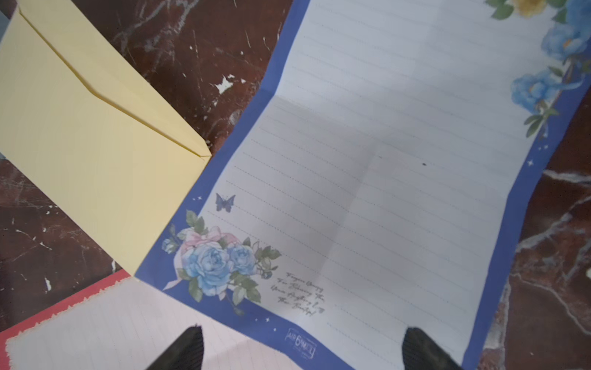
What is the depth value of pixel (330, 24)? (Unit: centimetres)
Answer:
Looks like 16.2 centimetres.
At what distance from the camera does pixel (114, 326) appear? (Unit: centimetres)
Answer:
Approximately 19.5 centimetres.
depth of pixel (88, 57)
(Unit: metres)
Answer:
Its depth is about 0.208 metres.
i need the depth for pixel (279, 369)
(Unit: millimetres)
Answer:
About 161 millimetres from the camera.
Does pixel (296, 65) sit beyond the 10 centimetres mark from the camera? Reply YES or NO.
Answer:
YES.
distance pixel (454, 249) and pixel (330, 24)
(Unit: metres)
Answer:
0.151 metres
